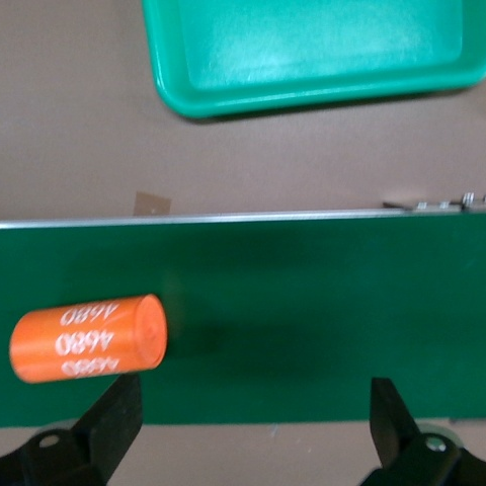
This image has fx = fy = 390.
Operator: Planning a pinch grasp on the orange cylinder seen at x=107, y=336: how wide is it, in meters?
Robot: 0.043
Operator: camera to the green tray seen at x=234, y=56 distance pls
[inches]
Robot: 11.8
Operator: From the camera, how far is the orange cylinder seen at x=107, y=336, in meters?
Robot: 0.227
